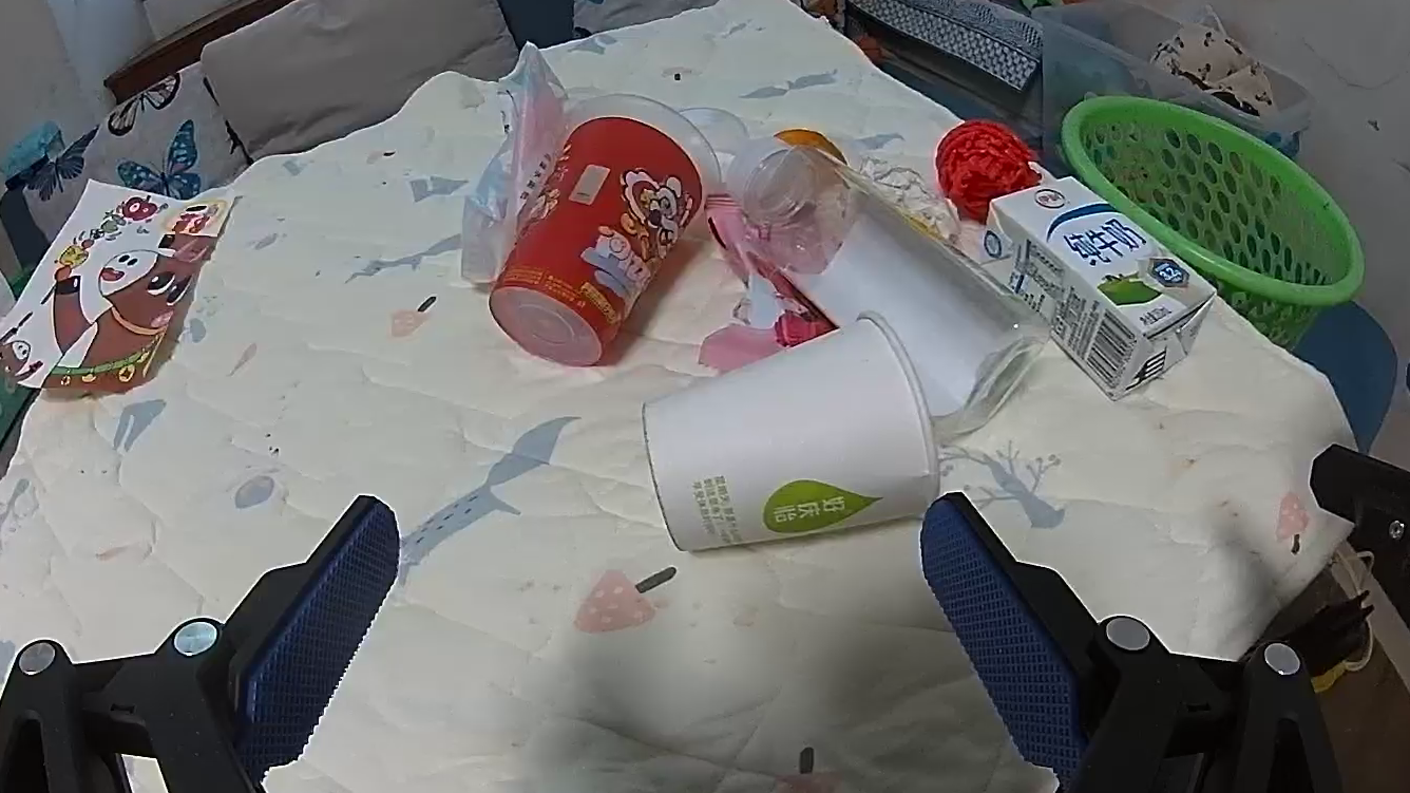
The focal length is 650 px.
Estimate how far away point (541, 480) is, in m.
0.25
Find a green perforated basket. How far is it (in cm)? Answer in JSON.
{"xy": [1204, 173], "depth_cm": 41.4}
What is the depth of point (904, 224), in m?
0.24
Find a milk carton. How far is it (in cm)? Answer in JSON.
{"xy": [1117, 298], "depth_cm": 21.7}
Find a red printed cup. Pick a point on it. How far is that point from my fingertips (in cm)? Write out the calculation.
Where the fingertips would meet: at (653, 488), depth ~ 13.1 cm
Red printed cup: at (635, 169), depth ~ 29.2 cm
Ahead = object depth - fingertip depth = 29.2 - 13.1 = 16.1 cm
Right of the fingertips ~ -0.8 cm
Down from the fingertips ~ -10.3 cm
Straight-line distance = sqrt(ahead**2 + right**2 + down**2) = sqrt(16.1**2 + (-0.8)**2 + (-10.3)**2) = 19.1 cm
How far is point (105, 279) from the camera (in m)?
0.40
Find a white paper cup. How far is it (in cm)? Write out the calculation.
Pixel: (817, 436)
Edges: (652, 474), (924, 409)
Size in pixels = sqrt((924 - 652)**2 + (474 - 409)**2) = 280 px
True size ~ 8.3 cm
Distance = focal length * true size / size in pixels = 650 * 8.3 / 280 = 19.3 cm
